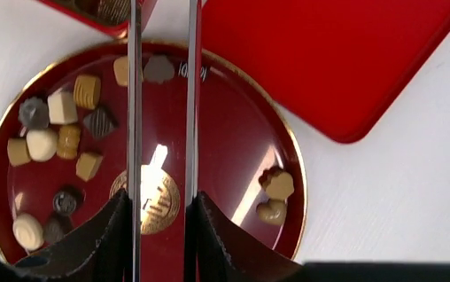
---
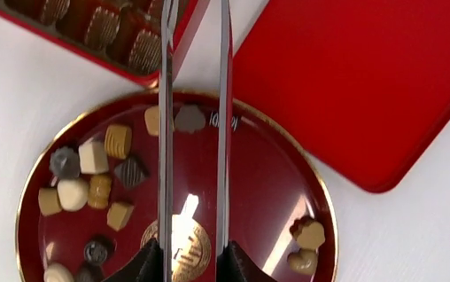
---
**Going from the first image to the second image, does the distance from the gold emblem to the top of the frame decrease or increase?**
increase

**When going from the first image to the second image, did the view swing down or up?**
up

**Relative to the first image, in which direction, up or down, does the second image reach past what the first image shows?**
up

